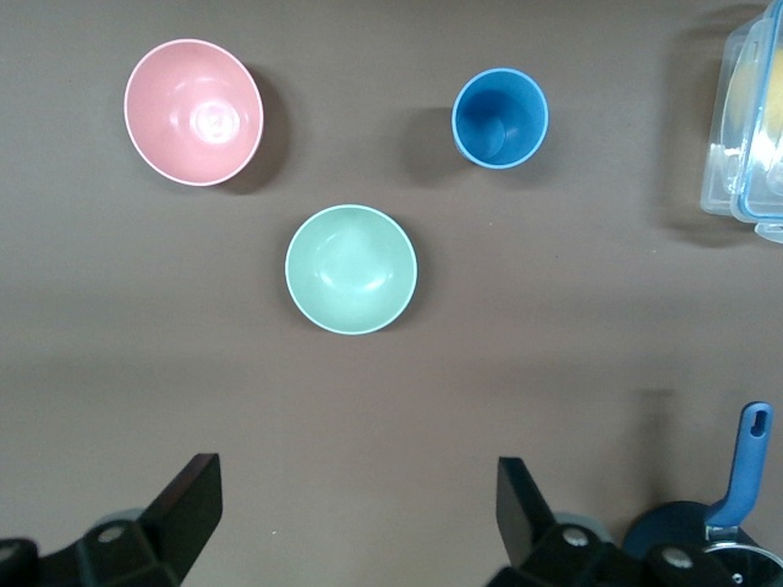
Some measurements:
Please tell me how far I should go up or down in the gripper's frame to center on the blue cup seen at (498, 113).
up by 20.8 cm
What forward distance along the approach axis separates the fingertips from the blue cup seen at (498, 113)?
34.3 cm
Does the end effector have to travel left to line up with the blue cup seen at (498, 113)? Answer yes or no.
no
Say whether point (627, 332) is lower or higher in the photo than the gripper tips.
higher
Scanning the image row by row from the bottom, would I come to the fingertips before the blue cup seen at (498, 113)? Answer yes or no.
yes
